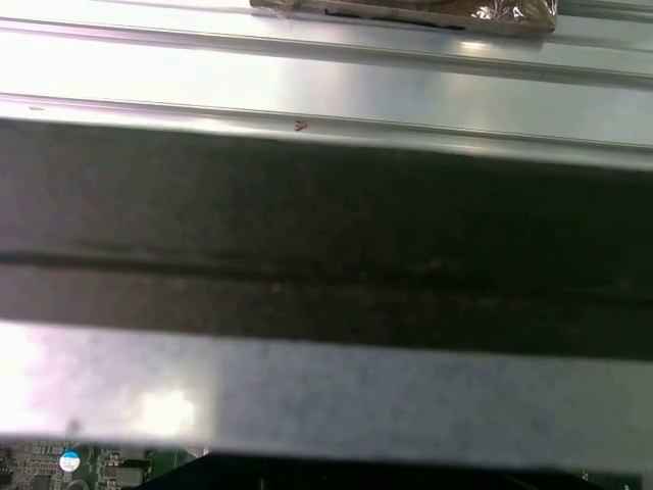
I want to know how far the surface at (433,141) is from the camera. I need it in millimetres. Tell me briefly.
I'd estimate 211 millimetres.
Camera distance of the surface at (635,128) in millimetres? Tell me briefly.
213 millimetres from the camera.
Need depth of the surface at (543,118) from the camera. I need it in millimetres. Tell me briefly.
Roughly 211 millimetres from the viewpoint.
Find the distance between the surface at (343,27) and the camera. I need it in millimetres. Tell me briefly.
Maybe 210 millimetres.
